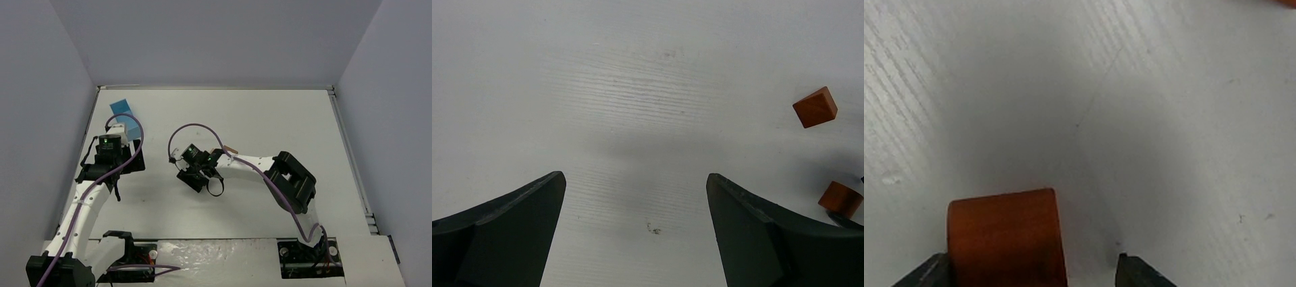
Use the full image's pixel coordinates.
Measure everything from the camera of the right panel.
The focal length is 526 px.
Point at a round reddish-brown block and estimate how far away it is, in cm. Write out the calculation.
Position in the image: (1008, 251)
Edges: (950, 262), (1062, 247)
Apparent size = sqrt((1062 - 950)^2 + (262 - 247)^2) = 113 px
Real size: about 2.9 cm
Distance = focal length * real size / apparent size = 526 * 2.9 / 113 = 13.5 cm
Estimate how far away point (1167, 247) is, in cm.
15.2
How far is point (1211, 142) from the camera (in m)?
0.140
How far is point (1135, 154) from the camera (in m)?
0.141
